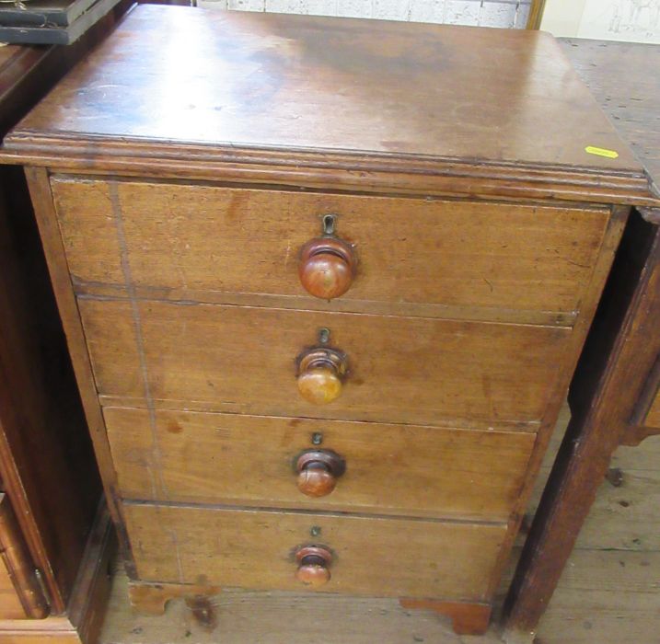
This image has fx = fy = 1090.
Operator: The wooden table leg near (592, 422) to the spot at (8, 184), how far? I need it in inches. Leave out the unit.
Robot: 27.3
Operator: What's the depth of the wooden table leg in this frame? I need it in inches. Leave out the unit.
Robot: 48.0
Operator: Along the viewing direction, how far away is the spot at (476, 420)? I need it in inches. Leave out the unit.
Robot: 48.2
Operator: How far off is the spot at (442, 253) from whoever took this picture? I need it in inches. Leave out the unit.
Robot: 43.0
